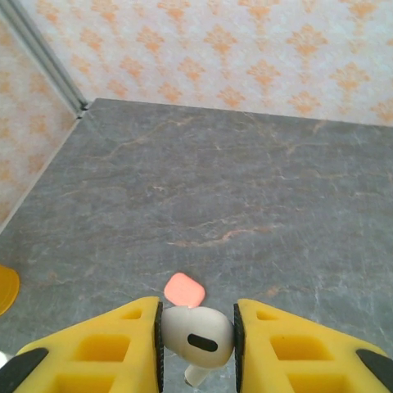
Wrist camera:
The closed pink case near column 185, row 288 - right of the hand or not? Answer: no
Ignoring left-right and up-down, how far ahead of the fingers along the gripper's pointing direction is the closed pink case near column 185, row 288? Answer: 29.4 cm
